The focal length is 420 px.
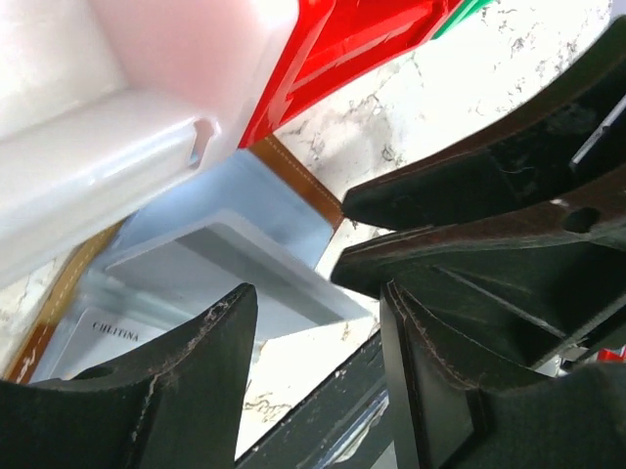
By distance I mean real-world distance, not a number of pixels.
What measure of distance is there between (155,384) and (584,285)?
0.129 m

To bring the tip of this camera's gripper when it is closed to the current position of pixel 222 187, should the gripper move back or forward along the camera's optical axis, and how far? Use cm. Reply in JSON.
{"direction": "forward", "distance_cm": 2.8}

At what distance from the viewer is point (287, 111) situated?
0.145m

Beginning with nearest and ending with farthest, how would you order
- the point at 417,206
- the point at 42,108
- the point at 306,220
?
the point at 42,108 → the point at 417,206 → the point at 306,220

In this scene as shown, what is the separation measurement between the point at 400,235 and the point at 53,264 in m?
0.115

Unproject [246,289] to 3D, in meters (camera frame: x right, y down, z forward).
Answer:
(-0.021, 0.018, 0.136)

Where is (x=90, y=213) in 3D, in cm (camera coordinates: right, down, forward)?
(-5.7, -0.5, 11.2)

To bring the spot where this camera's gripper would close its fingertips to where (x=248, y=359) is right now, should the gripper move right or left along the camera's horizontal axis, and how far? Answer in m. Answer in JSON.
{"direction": "left", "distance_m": 0.023}

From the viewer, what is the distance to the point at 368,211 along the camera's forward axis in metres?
0.178

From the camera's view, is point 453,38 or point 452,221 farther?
point 453,38

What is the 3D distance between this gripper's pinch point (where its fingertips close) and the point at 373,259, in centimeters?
2.3

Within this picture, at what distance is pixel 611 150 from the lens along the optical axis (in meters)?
0.140

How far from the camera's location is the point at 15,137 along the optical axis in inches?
4.87

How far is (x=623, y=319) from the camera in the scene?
5.18 inches

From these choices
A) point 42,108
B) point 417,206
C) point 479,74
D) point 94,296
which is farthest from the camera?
point 479,74

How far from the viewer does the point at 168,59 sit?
115 mm

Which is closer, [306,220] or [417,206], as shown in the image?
[417,206]

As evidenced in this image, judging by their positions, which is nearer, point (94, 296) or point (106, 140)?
point (106, 140)

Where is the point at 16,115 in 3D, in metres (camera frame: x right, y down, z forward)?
(-0.083, -0.033, 0.124)

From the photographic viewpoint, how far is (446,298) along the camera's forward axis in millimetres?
151

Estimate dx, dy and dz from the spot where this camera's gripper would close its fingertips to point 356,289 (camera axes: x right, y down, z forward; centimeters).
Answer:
(1.3, 0.0, 0.5)

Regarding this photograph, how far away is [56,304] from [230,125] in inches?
3.42

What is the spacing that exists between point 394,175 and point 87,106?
0.356 feet

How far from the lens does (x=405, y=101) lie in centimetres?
25.3

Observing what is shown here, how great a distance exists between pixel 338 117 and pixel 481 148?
0.085 metres

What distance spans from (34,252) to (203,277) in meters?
0.057

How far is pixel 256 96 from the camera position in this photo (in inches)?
4.43
